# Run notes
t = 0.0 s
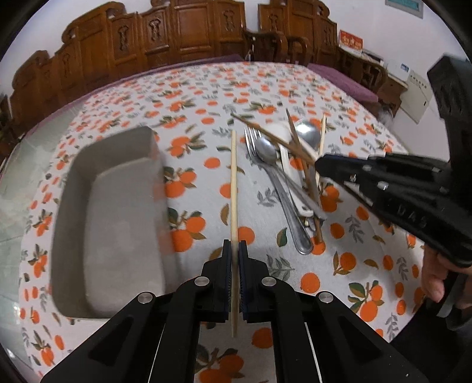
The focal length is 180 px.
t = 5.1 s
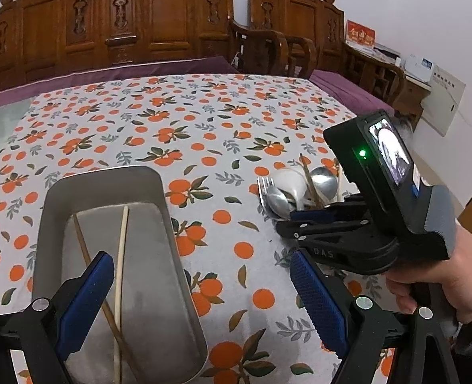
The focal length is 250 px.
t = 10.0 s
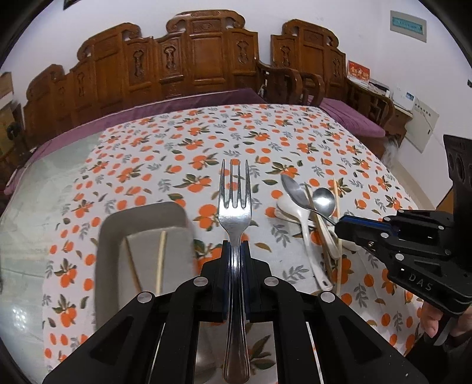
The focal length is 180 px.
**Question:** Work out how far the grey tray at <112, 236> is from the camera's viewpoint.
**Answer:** The z-distance from the camera to the grey tray at <112, 236> is 8.2 inches.

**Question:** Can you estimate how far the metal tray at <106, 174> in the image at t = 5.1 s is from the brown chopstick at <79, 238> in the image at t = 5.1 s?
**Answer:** In the real scene, the brown chopstick at <79, 238> in the image at t = 5.1 s and the metal tray at <106, 174> in the image at t = 5.1 s are separated by 3.0 inches, point to point.

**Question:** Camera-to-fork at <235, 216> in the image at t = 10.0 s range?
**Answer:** In camera coordinates, the fork at <235, 216> in the image at t = 10.0 s has a depth of 5.8 inches.

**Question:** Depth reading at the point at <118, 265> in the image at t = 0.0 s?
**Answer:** The point at <118, 265> in the image at t = 0.0 s has a depth from the camera of 5.9 inches.

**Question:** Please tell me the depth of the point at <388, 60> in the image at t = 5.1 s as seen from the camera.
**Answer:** The depth of the point at <388, 60> in the image at t = 5.1 s is 52.4 inches.

